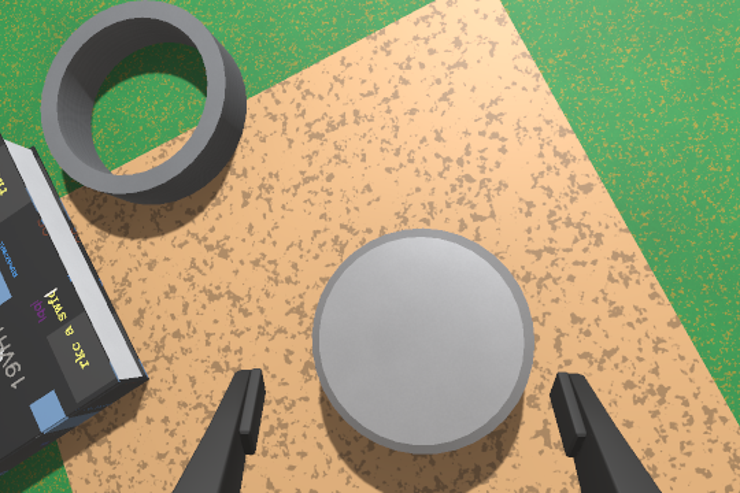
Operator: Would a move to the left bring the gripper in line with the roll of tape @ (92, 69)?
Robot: yep
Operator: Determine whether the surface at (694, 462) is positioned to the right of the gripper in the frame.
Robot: yep
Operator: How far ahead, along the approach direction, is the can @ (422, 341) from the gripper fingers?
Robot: 5.8 cm
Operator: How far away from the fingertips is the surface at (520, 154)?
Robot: 14.9 cm
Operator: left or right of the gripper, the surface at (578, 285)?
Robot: right
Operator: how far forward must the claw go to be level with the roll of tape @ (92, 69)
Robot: 19.4 cm
